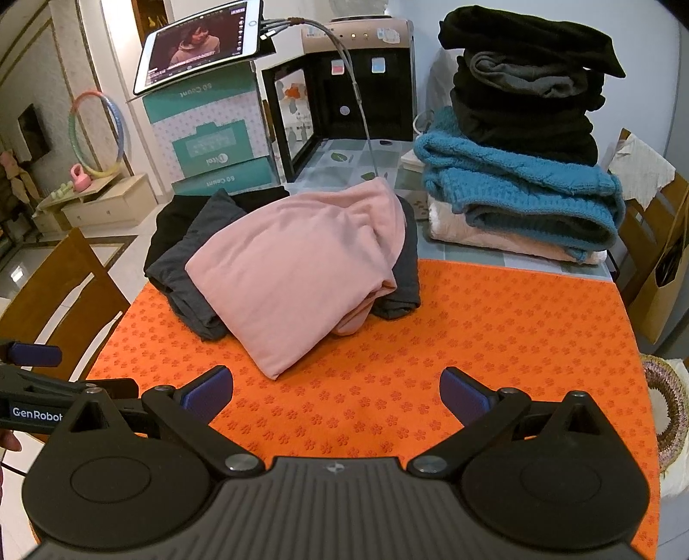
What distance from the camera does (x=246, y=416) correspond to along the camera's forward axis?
0.32 meters

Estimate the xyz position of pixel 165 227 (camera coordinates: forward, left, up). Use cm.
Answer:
(47.6, 29.2, 11.2)

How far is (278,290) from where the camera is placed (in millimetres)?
336

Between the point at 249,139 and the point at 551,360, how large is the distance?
1.616 feet

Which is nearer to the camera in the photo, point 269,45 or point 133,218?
point 269,45

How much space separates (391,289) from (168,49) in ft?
1.56

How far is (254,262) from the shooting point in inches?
13.95

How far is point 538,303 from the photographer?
37.4 centimetres

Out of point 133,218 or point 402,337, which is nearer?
point 402,337

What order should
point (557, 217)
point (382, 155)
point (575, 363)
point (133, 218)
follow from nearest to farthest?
point (575, 363) < point (557, 217) < point (382, 155) < point (133, 218)

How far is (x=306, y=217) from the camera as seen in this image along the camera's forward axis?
38.9 cm

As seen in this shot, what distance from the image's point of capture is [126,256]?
199.9cm

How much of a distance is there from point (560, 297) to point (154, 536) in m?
0.49

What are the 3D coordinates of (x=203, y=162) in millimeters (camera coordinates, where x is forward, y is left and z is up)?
(411, 198, 192)

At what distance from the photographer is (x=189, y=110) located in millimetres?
350

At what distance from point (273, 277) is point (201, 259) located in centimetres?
10.8

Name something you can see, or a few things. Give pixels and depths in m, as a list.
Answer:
- folded dark grey garment (190, 250): 0.417 m
- folded pink garment (297, 267): 0.340 m
- tablet (198, 43): 0.317 m
- orange mat (495, 336): 0.351 m
- black appliance (345, 99): 0.753 m
- black garment (168, 224): 0.469 m

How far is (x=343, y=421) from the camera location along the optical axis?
308 millimetres
